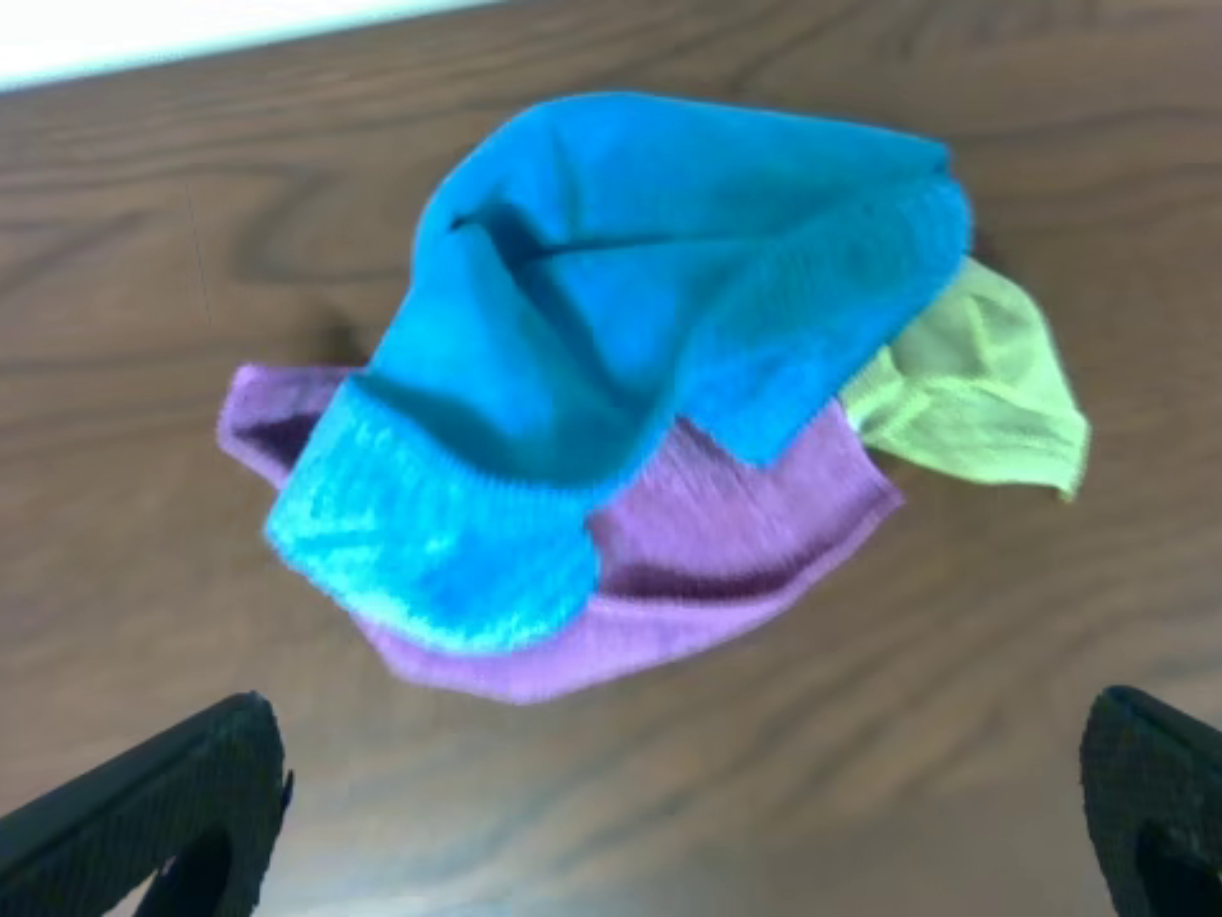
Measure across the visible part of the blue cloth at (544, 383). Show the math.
Actual size ≈ 21.5 cm
Opposite edges: (334, 595), (811, 117)
Size in the image = √((811 − 334)² + (595 − 117)²) = 675 px
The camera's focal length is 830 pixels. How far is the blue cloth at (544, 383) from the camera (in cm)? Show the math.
Distance from the camera = focal length × actual size / size in the image = 830 × 21.5 / 675 = 26.4 cm
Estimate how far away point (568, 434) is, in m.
0.22
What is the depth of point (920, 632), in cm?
31.2
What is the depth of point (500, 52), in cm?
34.9
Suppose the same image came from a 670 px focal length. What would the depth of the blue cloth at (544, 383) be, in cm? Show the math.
Distance from the camera = focal length × actual size / size in the image = 670 × 21.5 / 675 = 21.3 cm
